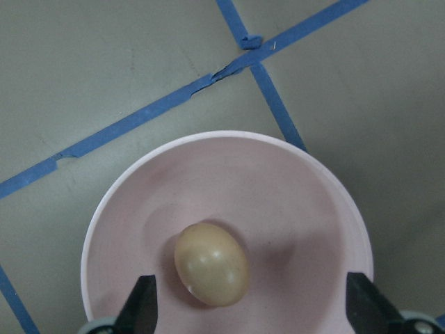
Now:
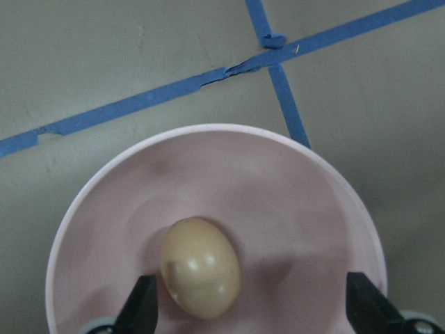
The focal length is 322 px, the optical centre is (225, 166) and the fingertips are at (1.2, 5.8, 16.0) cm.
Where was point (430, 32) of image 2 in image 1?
[399, 8]
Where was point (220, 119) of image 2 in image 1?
[213, 122]
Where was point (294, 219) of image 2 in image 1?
[291, 204]
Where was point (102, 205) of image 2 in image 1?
[118, 216]
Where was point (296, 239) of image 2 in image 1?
[295, 221]
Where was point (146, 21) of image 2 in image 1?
[133, 43]
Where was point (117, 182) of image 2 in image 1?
[127, 194]
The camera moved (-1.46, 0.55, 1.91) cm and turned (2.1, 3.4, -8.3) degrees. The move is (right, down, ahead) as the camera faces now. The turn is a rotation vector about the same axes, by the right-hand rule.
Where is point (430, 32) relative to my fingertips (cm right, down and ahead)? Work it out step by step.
In image 1: (399, 8)
Lens distortion: small
Corrected for the turn = (399, 8) rotated by (-2.1, -3.4, 8.3) degrees = (392, 51)
Shift in x = 392 − 430 = -38 px
Pixels from centre = 392 − 225 = 167 px
Depth = (focal length × move right − pixels from centre × move ahead) ÷ shift = (322 × (-1.46) − 167 × 1.91) ÷ (-38) = (-470.12 − 318.97) ÷ (-38) = -789.09 ÷ (-38) = 20.8 cm
Right of the camera = (x − centre x) × depth ÷ focal length = (430 − 225) × 20.8 ÷ 322 = 13.2 cm
Down from the camera = (y − centre y) × depth ÷ focal length = (32 − 166) × 20.8 ÷ 322 = -8.7 cm
From the fingertips = (right, down, depth) − fingertips = (13.2, -8.7, 20.8) − (1.2, 5.8, 16.0) = (12.0, -14.5, 4.8) cm
Is that point where the fingertips would close? no
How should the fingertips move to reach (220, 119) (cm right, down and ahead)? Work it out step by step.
In image 1: (213, 122)
Lens distortion: small
Corrected for the turn = (213, 122) rotated by (-2.1, -3.4, 8.3) degrees = (200, 131)
Shift in x = 200 − 220 = -20 px
Pixels from centre = 200 − 225 = -25 px
Depth = (focal length × move right − pixels from centre × move ahead) ÷ shift = (322 × (-1.46) − (-25) × 1.91) ÷ (-20) = (-470.12 − (-47.75)) ÷ (-20) = -422.37 ÷ (-20) = 21.1 cm
Right of the camera = (x − centre x) × depth ÷ focal length = (220 − 225) × 21.1 ÷ 322 = -0.3 cm
Down from the camera = (y − centre y) × depth ÷ focal length = (119 − 166) × 21.1 ÷ 322 = -3.1 cm
From the fingertips = (right, down, depth) − fingertips = (-0.3, -3.1, 21.1) − (1.2, 5.8, 16.0) = (-1.5, -8.9, 5.1) cm
Is that point where the fingertips would close? no
